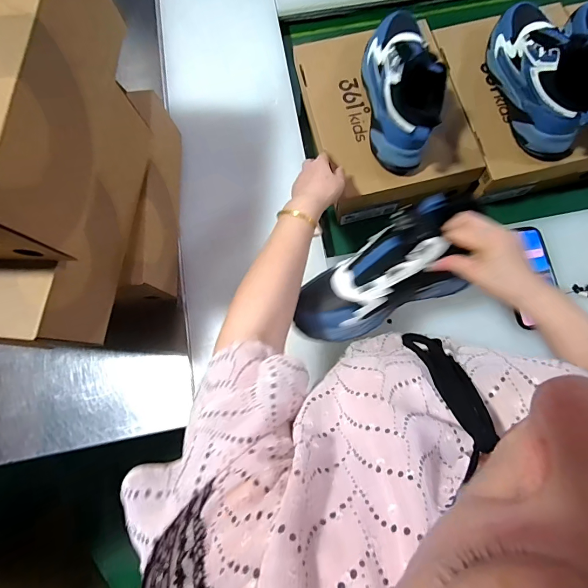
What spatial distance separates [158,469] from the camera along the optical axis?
0.864 feet

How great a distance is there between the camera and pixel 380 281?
450mm

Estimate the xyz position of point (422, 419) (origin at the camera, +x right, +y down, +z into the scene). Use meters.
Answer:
(0.088, 0.083, 0.259)

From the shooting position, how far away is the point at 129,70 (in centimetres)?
70.1

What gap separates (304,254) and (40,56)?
312 millimetres

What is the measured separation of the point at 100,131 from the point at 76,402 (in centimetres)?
41.3

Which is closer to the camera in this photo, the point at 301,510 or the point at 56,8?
the point at 301,510

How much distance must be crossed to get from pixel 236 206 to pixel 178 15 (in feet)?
1.403

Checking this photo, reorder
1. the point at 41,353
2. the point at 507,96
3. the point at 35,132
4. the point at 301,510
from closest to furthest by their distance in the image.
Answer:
the point at 301,510 → the point at 35,132 → the point at 507,96 → the point at 41,353

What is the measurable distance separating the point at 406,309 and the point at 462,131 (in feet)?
1.018

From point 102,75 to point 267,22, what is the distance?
475 millimetres

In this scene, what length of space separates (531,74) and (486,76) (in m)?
0.112

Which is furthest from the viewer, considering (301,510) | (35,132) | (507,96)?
(507,96)

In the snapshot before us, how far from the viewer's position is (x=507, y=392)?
0.904ft

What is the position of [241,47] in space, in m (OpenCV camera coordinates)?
(-0.105, -0.501, 0.741)

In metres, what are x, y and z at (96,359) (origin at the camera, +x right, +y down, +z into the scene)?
(-0.306, 0.099, 0.637)

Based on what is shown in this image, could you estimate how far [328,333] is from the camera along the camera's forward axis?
489 mm

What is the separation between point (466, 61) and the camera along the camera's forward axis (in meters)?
0.614

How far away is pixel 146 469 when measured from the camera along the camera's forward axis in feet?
0.854

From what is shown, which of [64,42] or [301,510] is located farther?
[64,42]

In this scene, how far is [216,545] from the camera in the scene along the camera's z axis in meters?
0.194

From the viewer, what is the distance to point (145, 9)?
0.749m

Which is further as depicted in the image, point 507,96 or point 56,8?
point 507,96
